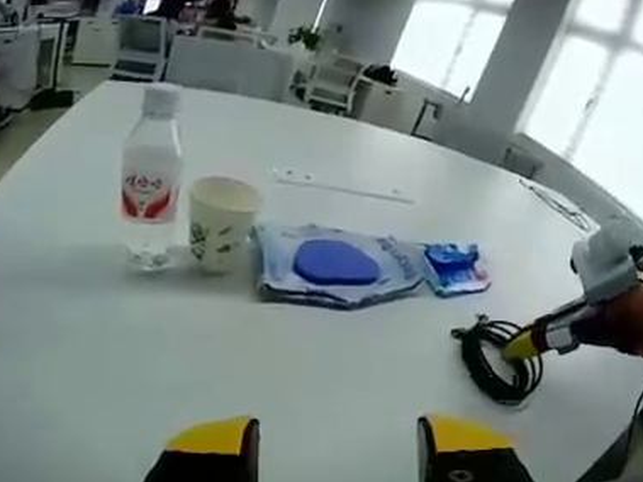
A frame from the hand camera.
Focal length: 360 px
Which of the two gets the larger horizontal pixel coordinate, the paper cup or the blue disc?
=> The blue disc
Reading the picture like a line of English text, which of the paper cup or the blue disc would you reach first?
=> The paper cup
